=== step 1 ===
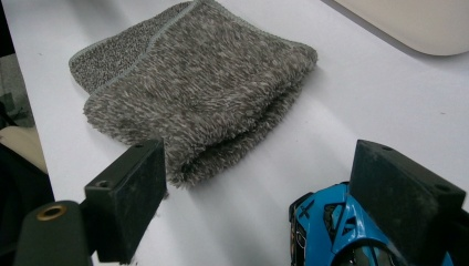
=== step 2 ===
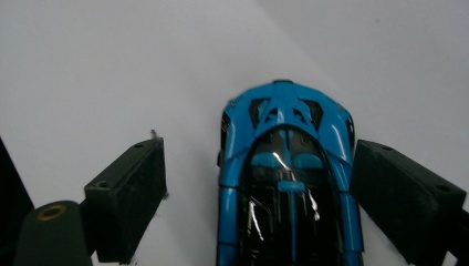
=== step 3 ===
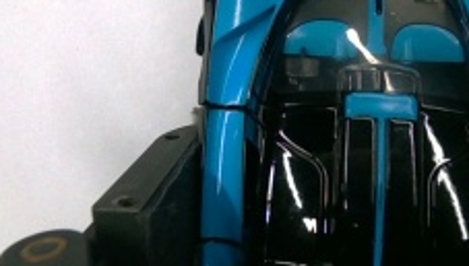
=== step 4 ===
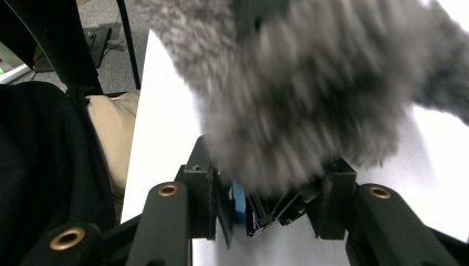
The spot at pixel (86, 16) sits 1333mm from the camera.
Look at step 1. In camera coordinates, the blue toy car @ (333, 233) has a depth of 111mm.
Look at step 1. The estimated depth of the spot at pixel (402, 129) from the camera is 160mm.
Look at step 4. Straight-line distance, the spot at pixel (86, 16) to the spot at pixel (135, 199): 1592mm.
